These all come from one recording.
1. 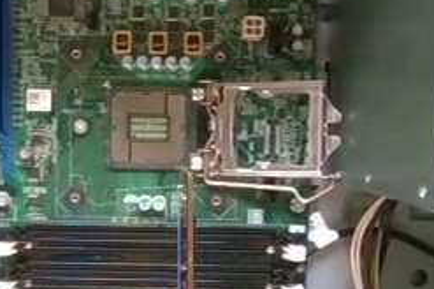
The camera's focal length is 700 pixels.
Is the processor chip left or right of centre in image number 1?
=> left
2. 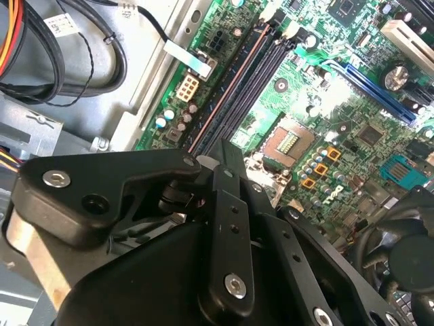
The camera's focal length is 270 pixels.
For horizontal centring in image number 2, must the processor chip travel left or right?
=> left
